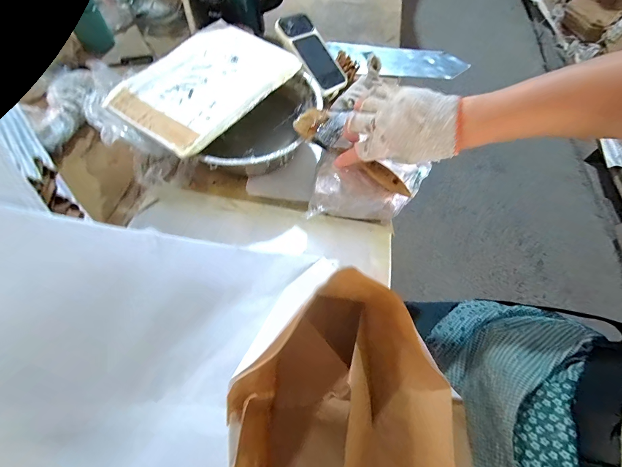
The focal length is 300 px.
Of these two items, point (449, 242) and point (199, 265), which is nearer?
point (199, 265)

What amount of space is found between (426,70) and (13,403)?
0.77 metres

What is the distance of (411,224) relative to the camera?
1201mm

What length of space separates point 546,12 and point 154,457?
2603 mm

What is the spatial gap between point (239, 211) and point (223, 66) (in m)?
0.23

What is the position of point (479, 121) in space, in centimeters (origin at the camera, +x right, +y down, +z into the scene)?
(17.3, -11.5, 30.7)

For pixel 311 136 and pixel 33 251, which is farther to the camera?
pixel 311 136

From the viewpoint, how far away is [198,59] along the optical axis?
0.47 meters

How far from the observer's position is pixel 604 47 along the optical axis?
1.42 metres

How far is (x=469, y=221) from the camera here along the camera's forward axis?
4.071 ft

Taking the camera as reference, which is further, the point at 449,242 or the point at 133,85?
the point at 449,242

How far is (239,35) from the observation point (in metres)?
0.50

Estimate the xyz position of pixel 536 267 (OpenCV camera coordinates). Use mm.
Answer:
(868, 129, 1149)

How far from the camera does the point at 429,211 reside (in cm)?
122.7

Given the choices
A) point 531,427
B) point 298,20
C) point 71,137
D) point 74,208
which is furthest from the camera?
point 298,20

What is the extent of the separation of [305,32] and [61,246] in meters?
0.51

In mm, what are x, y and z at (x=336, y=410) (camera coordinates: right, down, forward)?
(24, 173, 291)

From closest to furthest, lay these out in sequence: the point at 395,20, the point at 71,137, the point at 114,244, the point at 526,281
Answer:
the point at 114,244 → the point at 71,137 → the point at 395,20 → the point at 526,281

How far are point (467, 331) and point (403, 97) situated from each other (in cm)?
30.9

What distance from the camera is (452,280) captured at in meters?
1.12

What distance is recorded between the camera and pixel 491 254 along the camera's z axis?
3.882 feet

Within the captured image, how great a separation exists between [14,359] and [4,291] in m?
0.07

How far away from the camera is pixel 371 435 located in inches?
11.67
